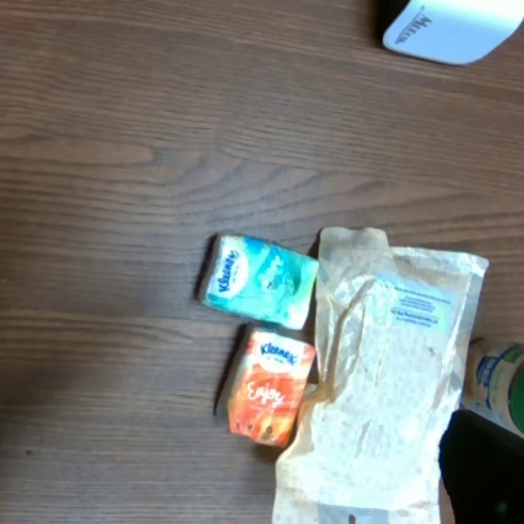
- if the fingers only open to 10 centimeters, is the orange pack too wide for them? Answer in JSON.
- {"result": false}
- Does the teal packet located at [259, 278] measure less than 2 centimeters in width? Answer in JSON.
- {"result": false}
- If someone slid the teal packet over to the orange pack, would it travel up or down in the frame? Answer in JSON.
- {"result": "down"}
